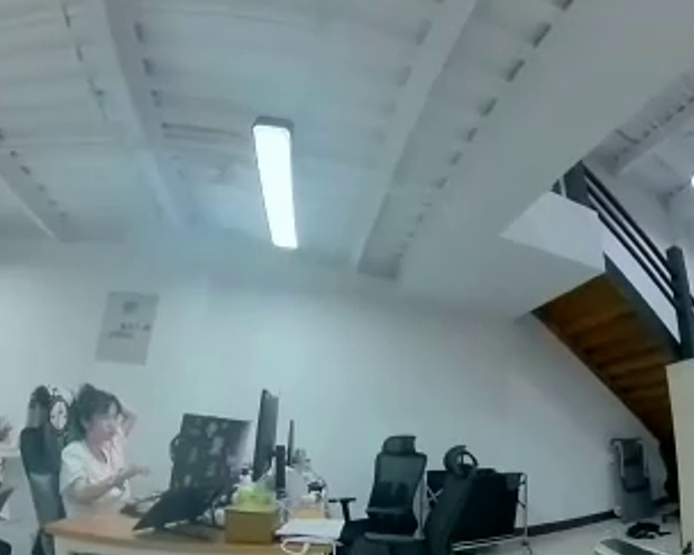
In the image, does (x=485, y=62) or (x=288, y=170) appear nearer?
(x=485, y=62)

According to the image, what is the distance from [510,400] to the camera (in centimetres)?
373.3

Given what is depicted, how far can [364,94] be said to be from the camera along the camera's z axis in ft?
7.56

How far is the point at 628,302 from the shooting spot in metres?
2.96

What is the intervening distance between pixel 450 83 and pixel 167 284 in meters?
3.15

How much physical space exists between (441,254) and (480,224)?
0.63m

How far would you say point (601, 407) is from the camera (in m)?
3.84

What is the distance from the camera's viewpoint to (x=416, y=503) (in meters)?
2.97

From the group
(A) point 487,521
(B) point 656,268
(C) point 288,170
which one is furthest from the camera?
(B) point 656,268

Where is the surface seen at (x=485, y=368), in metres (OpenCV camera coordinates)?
(1.649, 1.081, 3.888)

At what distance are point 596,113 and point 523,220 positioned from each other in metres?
1.33

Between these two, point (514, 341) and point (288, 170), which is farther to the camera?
point (514, 341)

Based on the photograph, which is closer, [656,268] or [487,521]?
[487,521]

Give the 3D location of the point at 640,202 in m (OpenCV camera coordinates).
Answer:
(5.830, -2.044, 5.699)

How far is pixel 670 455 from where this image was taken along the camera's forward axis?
3.27m

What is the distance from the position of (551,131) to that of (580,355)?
3.77 metres

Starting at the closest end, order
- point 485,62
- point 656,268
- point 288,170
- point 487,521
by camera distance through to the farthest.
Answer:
point 485,62 → point 288,170 → point 487,521 → point 656,268

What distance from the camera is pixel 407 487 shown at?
258.4 centimetres

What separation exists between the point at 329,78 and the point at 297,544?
2.47 metres

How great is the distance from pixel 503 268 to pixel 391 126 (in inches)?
65.83

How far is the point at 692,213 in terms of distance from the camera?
5316mm

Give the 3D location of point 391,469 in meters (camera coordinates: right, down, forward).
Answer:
(0.315, 1.719, 2.830)

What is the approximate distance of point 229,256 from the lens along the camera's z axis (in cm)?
398.9
